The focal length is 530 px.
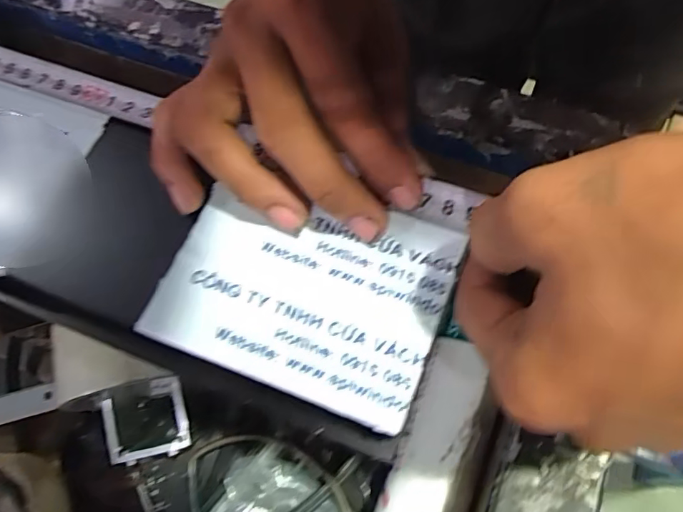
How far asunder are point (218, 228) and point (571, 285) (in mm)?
153

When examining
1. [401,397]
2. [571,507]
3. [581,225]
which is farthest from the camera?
[571,507]

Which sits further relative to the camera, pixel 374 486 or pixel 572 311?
pixel 374 486

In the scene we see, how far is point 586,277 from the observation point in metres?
0.123

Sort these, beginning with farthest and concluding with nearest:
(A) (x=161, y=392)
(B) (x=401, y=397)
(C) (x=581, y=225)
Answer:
(A) (x=161, y=392) > (B) (x=401, y=397) > (C) (x=581, y=225)

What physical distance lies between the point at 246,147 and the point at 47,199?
190 millimetres

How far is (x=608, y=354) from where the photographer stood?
4.89 inches

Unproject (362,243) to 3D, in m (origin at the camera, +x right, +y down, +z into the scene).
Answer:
(0.009, -0.005, 0.220)

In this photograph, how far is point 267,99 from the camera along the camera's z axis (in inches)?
7.89

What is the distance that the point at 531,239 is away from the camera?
5.30 inches

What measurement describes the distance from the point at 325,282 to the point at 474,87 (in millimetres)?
171

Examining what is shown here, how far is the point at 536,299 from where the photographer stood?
5.83 inches

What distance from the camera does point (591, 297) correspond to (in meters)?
0.123

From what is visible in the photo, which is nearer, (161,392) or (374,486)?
(374,486)

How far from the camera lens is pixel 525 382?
145 mm

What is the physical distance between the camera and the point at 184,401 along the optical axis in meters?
0.318

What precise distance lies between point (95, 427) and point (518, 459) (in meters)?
0.271

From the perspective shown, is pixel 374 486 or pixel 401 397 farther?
pixel 374 486

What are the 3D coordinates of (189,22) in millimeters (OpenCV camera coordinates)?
(-100, -154, 354)

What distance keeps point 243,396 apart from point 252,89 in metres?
0.201

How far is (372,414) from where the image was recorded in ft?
0.633

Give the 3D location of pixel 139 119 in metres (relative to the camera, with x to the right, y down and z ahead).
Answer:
(-0.095, -0.065, 0.256)

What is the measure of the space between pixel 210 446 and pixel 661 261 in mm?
276
